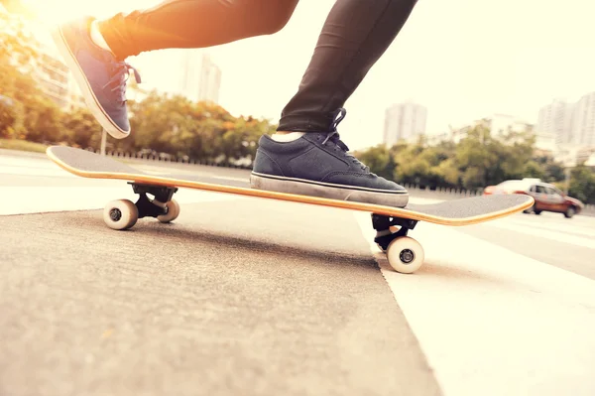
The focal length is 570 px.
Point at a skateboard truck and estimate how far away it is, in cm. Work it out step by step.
Pixel: (142, 206)
Edges: (103, 216), (175, 199)
Size in the image = sqrt((175 - 103)^2 + (216 - 199)^2) = 74 px
Actual size: about 13.1 cm
Depth = focal length * actual size / size in the image = 570 * 13.1 / 74 = 100.9 cm
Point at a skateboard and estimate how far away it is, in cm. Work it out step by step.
Pixel: (384, 217)
Edges: (47, 154), (531, 205)
Size in the image = sqrt((531 - 47)^2 + (205 - 154)^2) = 487 px
Actual size: about 79.3 cm
Depth = focal length * actual size / size in the image = 570 * 79.3 / 487 = 92.8 cm
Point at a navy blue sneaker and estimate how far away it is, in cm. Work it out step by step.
Pixel: (321, 170)
Edges: (256, 154), (407, 192)
Size in the image = sqrt((407 - 256)^2 + (192 - 154)^2) = 156 px
Actual size: about 23.7 cm
Depth = focal length * actual size / size in the image = 570 * 23.7 / 156 = 86.6 cm
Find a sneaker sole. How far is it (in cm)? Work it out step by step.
Pixel: (329, 190)
Edges: (250, 180), (407, 199)
Size in the image = sqrt((407 - 250)^2 + (199 - 180)^2) = 158 px
Actual size: about 24.1 cm
Depth = focal length * actual size / size in the image = 570 * 24.1 / 158 = 86.9 cm
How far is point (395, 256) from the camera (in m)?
0.86
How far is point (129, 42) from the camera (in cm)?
95.1
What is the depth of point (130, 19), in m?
0.93
